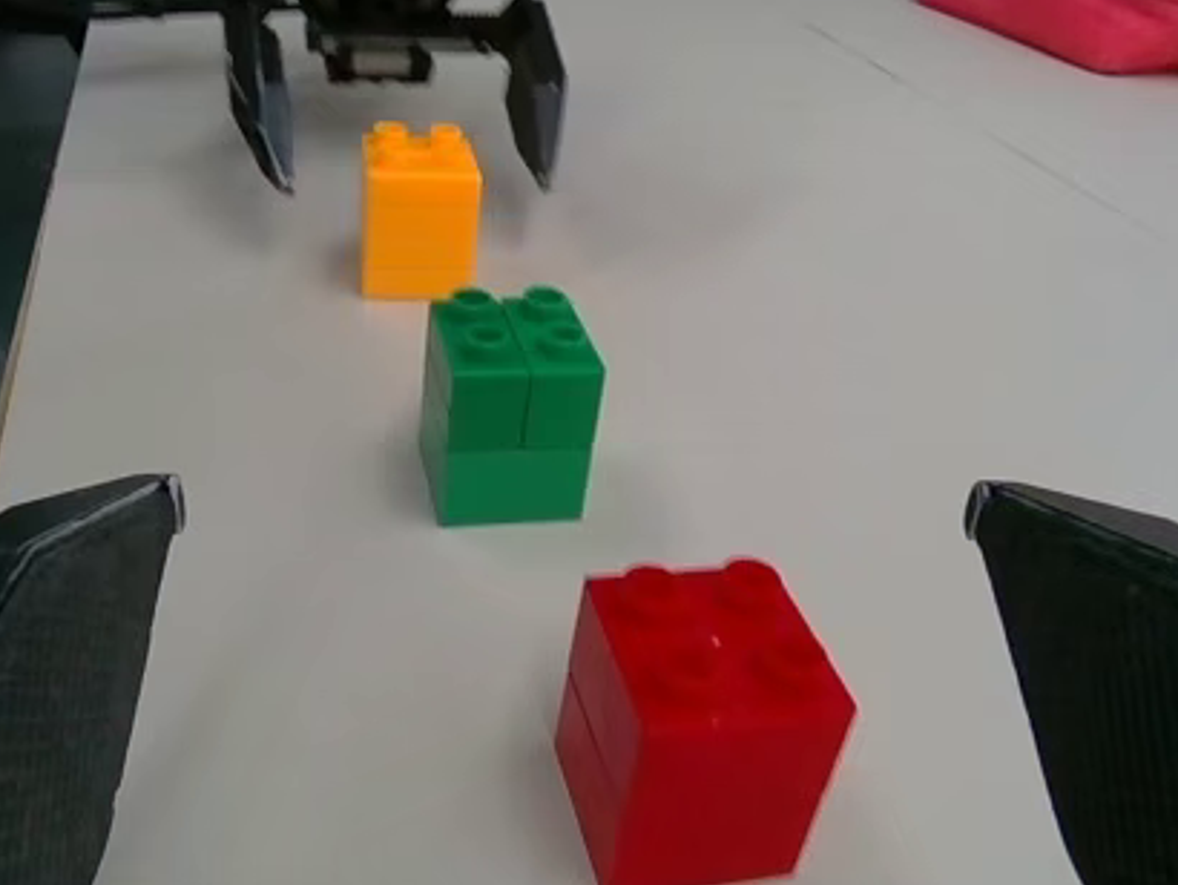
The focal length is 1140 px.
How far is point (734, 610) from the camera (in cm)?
16.0
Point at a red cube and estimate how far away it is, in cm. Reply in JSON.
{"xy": [705, 725], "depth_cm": 14.3}
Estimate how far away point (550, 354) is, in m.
0.218
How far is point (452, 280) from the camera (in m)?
0.309
